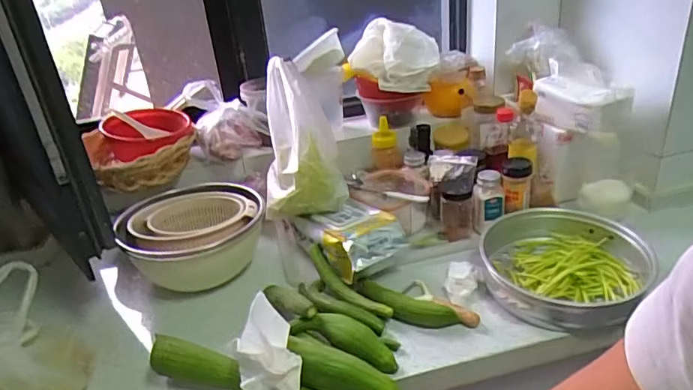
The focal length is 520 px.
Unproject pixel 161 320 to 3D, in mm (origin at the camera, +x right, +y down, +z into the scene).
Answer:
(-320, 217, 901)

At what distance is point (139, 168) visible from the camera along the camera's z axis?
1004 mm

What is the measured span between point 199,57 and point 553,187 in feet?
2.605

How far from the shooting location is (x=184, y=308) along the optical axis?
909mm

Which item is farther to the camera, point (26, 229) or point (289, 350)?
point (26, 229)

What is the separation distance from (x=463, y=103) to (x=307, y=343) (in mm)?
745

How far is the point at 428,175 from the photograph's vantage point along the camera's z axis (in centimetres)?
105.3

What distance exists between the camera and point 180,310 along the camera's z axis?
0.908m

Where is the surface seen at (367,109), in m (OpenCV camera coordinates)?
(0.050, -0.203, 1.230)

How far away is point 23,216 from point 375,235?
716 mm

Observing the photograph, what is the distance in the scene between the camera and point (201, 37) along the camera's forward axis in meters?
1.152

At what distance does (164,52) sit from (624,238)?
1.039 metres

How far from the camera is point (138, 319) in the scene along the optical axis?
119.1cm

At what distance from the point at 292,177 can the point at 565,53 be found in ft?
1.967

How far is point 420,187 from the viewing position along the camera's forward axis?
3.285 ft

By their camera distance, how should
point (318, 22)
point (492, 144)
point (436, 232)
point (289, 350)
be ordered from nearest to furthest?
point (289, 350)
point (436, 232)
point (492, 144)
point (318, 22)

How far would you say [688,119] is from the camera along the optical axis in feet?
3.145

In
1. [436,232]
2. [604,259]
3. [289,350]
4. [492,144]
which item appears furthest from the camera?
[492,144]

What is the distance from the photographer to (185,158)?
109.1 centimetres

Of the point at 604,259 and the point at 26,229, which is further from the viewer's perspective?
the point at 26,229

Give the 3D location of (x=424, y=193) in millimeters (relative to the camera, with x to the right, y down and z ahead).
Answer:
(150, -4, 1004)

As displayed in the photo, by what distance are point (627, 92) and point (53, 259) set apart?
3.720 feet
